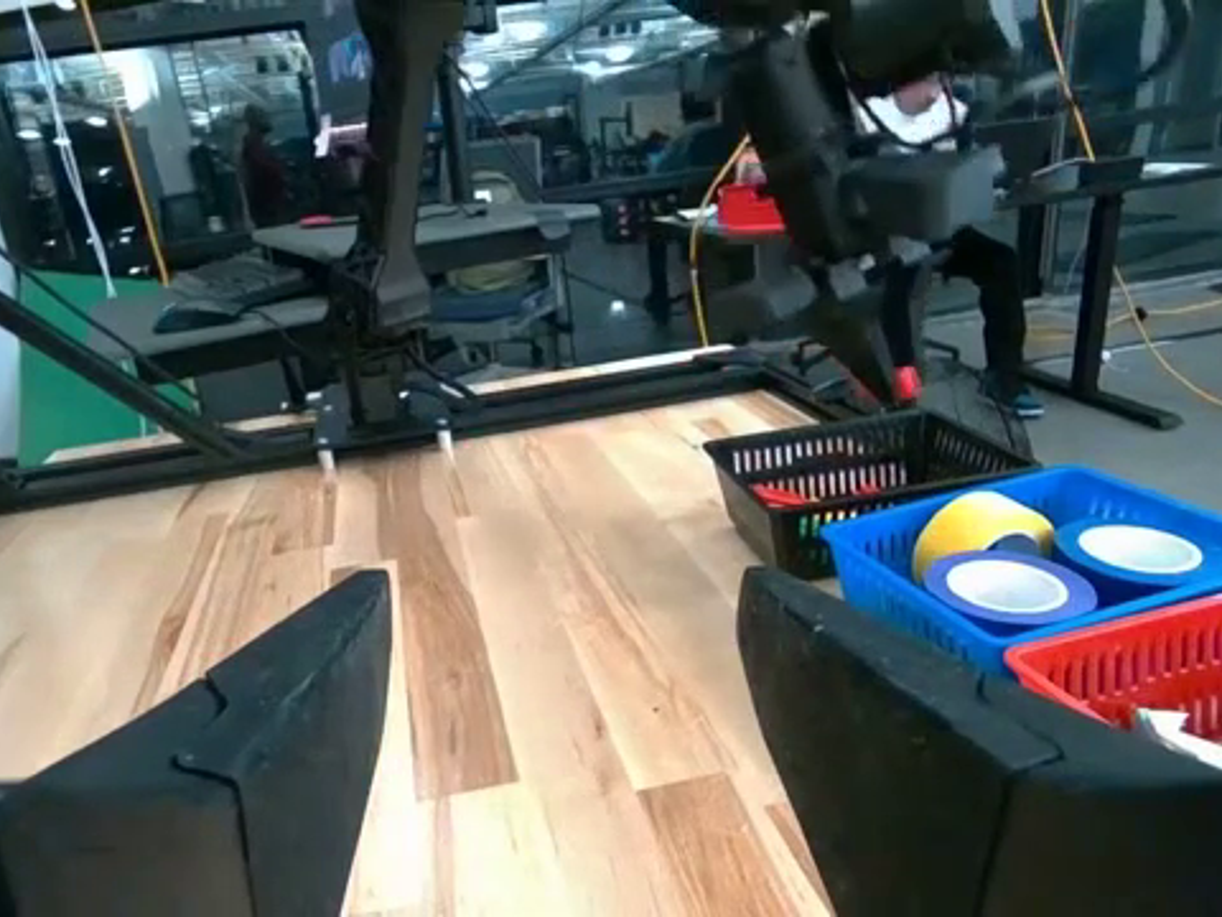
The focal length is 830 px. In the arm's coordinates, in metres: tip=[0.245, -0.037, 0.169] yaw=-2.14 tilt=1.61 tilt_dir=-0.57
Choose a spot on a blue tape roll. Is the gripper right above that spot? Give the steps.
Blue tape roll: pixel (1136, 561)
Going straight down, the gripper lands: below the picture
Gap right in the picture: about 0.245 m
Gap up in the picture: about 0.217 m
Picture right, in the arm's axes = (cos(yaw), sin(yaw)) = (cos(-2.14), sin(-2.14)) = (-0.539, -0.842)
Picture up, in the arm's axes = (-sin(yaw), cos(yaw)) = (0.842, -0.539)
Move = gap right * picture right + gap up * picture up = 0.245 * (-0.539, -0.842) + 0.217 * (0.842, -0.539) = (0.051, -0.323) m
Target = tip + move = (0.245, -0.037) + (0.051, -0.323) = (0.296, -0.360) m
Distance to move = sqrt(0.051^2 + (-0.323)^2) = 0.327 m
Lined up (within 0.02 m)? 0.327 >= 0.02, so no
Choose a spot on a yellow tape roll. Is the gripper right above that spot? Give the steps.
Yellow tape roll: pixel (983, 520)
Going straight down, the gripper lands: below the picture
Gap right in the picture: about 0.201 m
Gap up in the picture: about 0.256 m
Picture right, in the arm's axes = (cos(yaw), sin(yaw)) = (cos(-2.14), sin(-2.14)) = (-0.539, -0.842)
Picture up, in the arm's axes = (-sin(yaw), cos(yaw)) = (0.842, -0.539)
Move = gap right * picture right + gap up * picture up = 0.201 * (-0.539, -0.842) + 0.256 * (0.842, -0.539) = (0.107, -0.307) m
Target = tip + move = (0.245, -0.037) + (0.107, -0.307) = (0.352, -0.344) m
Distance to move = sqrt(0.107^2 + (-0.307)^2) = 0.325 m
Lined up (within 0.02 m)? 0.325 >= 0.02, so no
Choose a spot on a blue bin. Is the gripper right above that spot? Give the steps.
Blue bin: pixel (1075, 495)
Going straight down, the gripper lands: below the picture
Gap right in the picture: about 0.268 m
Gap up in the picture: about 0.293 m
Picture right, in the arm's axes = (cos(yaw), sin(yaw)) = (cos(-2.14), sin(-2.14)) = (-0.539, -0.842)
Picture up, in the arm's axes = (-sin(yaw), cos(yaw)) = (0.842, -0.539)
Move = gap right * picture right + gap up * picture up = 0.268 * (-0.539, -0.842) + 0.293 * (0.842, -0.539) = (0.102, -0.384) m
Target = tip + move = (0.245, -0.037) + (0.102, -0.384) = (0.347, -0.421) m
Distance to move = sqrt(0.102^2 + (-0.384)^2) = 0.397 m
Lined up (within 0.02 m)? 0.397 >= 0.02, so no
